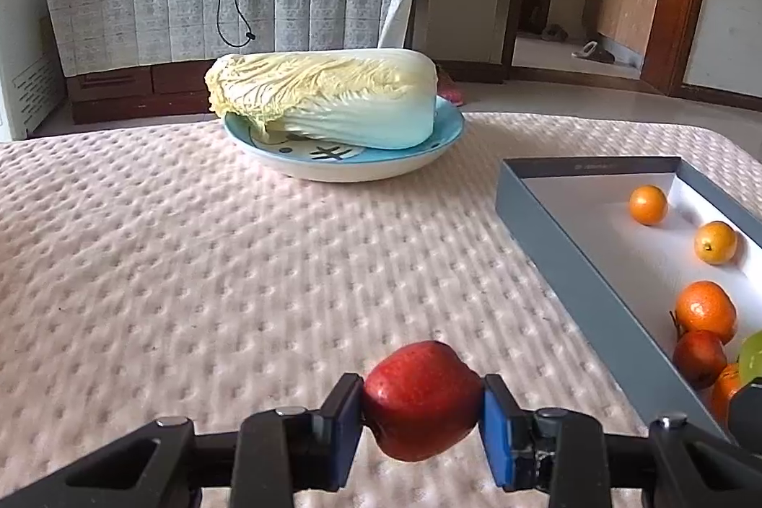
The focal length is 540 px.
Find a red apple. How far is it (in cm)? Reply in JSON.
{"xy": [421, 396], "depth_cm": 13.7}
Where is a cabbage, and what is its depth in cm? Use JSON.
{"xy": [353, 97], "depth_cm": 40.0}
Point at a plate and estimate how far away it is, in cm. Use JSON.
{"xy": [309, 161], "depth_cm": 36.6}
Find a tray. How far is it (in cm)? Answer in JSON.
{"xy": [561, 194], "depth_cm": 38.7}
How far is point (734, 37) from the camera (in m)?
2.332
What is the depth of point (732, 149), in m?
0.576
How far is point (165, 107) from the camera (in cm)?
160.6
